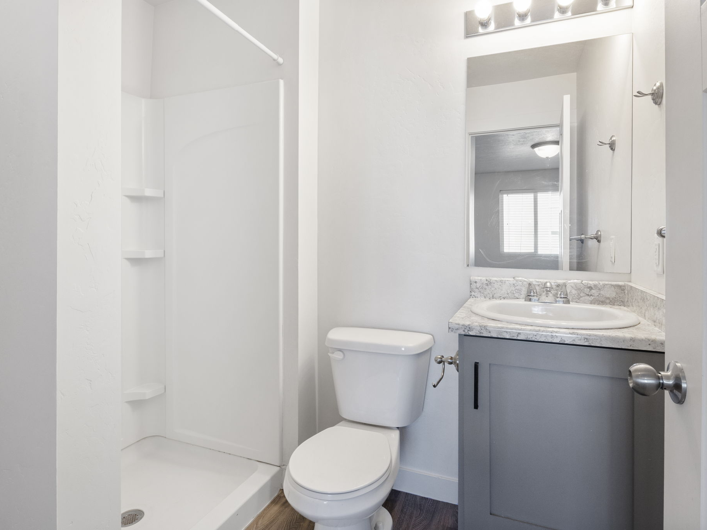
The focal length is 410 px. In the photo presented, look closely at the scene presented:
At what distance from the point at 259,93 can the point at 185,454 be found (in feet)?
6.27

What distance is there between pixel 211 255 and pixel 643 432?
75.7 inches

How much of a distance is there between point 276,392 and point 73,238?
52.0 inches

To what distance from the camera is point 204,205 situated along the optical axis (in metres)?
2.18

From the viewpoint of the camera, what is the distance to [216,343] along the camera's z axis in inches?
85.3

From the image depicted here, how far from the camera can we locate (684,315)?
0.61m

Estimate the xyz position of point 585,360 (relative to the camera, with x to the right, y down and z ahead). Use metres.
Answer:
(0.67, 0.28, 1.21)

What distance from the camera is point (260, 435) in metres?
2.05

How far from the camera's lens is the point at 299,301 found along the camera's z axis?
1.97 metres

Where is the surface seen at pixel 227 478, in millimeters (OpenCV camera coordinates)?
(-610, 1035, 1989)

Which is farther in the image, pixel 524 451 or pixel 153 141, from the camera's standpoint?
pixel 153 141

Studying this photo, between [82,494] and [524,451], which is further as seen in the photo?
[524,451]

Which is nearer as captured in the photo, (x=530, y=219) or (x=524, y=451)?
(x=524, y=451)

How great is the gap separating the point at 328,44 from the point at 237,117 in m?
0.59

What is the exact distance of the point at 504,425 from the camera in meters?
1.31

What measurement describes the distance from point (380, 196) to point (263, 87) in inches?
30.6

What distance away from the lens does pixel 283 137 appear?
1.96 metres

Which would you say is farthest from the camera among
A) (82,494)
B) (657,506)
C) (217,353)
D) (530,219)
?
(217,353)

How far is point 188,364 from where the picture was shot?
7.39 feet

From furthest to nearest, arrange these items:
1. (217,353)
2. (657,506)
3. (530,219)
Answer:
(217,353), (530,219), (657,506)

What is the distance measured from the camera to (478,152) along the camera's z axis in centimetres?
182

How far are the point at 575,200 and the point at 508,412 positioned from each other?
0.93m

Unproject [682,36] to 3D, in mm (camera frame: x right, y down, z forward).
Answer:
(489, -340, 624)
